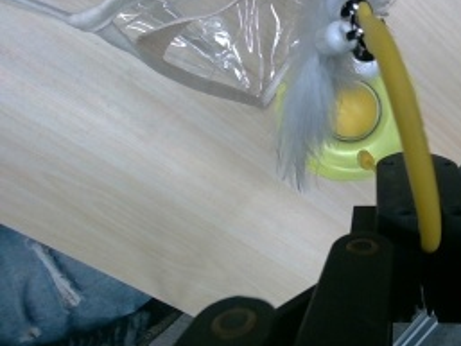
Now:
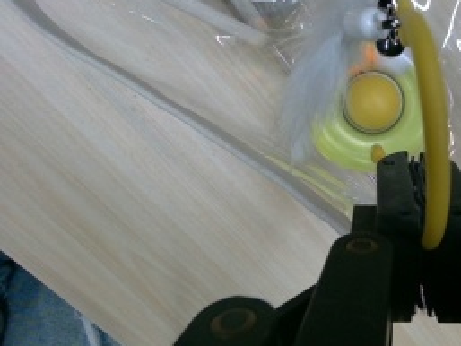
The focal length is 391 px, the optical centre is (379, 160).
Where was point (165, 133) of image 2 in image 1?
[34, 66]
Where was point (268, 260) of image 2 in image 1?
[159, 156]
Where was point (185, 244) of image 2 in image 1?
[86, 157]
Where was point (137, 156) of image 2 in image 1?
[18, 91]
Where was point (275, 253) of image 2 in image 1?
[163, 149]
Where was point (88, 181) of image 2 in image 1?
out of view
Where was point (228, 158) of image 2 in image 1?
[95, 76]
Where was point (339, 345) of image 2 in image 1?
on the gripper
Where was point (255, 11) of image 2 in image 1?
out of view
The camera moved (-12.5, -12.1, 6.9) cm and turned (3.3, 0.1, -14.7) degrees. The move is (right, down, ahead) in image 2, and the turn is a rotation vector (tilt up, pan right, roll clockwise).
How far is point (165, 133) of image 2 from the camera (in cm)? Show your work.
In image 1: (34, 66)
Lens distortion: small
With the camera's turn undone = (34, 66) rotated by (-3.3, -0.1, 14.7) degrees = (71, 7)
Shift in y = 7 - 133 = -126 px
Pixels from centre = 7 - 160 = -153 px
Depth = (focal length * move down - pixels from centre * move ahead) / shift = (391 * (-12.1) - (-153) * 6.9) / (-126) = (-4731.1 - (-1055.7)) / (-126) = -3675.4 / (-126) = 29.2 cm
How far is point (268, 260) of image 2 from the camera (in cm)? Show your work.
In image 1: (159, 156)
Lens distortion: small
With the camera's turn undone = (159, 156) rotated by (-3.3, -0.1, 14.7) degrees = (164, 123)
Shift in y = 123 - 260 = -137 px
Pixels from centre = 123 - 160 = -37 px
Depth = (focal length * move down - pixels from centre * move ahead) / shift = (391 * (-12.1) - (-37) * 6.9) / (-137) = (-4731.1 - (-255.3)) / (-137) = -4475.8 / (-137) = 32.7 cm
